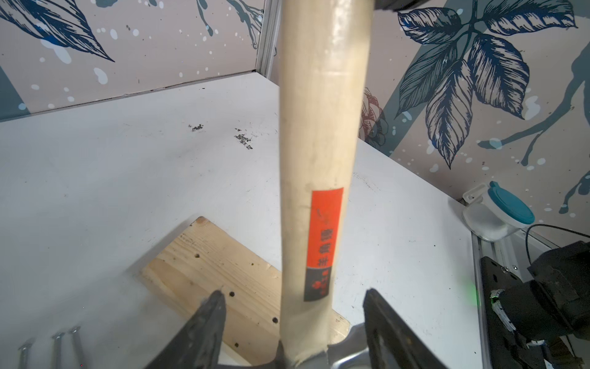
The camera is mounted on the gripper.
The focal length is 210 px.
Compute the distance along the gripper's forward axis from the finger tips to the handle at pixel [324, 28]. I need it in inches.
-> 0.5 in
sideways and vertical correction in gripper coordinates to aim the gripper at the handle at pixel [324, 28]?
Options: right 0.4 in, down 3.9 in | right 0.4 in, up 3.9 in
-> right 0.4 in, up 3.9 in
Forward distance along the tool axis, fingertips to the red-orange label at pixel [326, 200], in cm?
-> 1.0 cm
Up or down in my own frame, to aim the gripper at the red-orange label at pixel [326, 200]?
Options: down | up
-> up
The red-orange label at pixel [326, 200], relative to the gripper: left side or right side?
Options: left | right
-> right
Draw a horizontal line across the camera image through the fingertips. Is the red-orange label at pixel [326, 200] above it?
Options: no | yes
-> yes
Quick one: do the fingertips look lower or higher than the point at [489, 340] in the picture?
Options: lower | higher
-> higher
